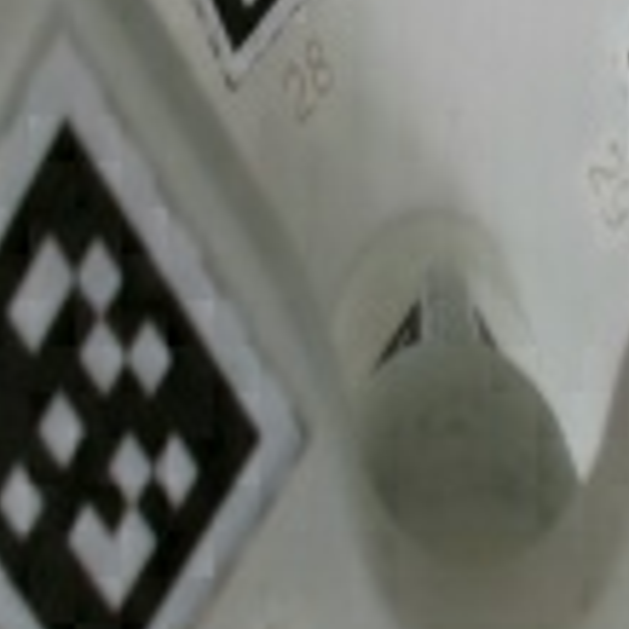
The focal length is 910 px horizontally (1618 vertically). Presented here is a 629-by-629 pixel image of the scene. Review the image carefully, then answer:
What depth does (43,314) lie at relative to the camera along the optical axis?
0.244ft

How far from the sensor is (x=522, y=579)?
0.077 m

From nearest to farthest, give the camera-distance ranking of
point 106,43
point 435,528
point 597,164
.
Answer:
point 106,43, point 435,528, point 597,164

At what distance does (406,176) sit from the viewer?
18.0 centimetres

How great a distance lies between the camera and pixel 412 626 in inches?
3.03

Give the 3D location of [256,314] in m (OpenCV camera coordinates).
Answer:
(-0.005, 0.000, 0.073)

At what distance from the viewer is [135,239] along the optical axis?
0.073 metres

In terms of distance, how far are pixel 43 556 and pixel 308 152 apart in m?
0.110

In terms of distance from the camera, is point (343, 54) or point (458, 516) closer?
point (458, 516)

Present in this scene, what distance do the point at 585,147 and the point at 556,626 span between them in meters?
0.110

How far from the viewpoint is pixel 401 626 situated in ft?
0.251

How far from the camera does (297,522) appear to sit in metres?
0.075

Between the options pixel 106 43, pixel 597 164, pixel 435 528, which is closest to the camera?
pixel 106 43

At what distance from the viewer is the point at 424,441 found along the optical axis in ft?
0.342

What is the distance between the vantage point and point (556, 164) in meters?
0.177

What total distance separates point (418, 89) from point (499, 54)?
0.052 ft

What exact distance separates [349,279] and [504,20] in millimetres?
41

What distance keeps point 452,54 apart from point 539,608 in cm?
10.8

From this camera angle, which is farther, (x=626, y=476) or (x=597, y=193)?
(x=597, y=193)

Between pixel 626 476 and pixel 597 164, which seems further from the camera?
pixel 597 164

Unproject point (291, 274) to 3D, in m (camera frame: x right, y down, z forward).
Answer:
(-0.002, -0.002, 0.078)

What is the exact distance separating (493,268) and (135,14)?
113 millimetres

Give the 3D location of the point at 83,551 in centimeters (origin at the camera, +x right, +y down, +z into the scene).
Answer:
(-1.9, 1.1, 7.7)
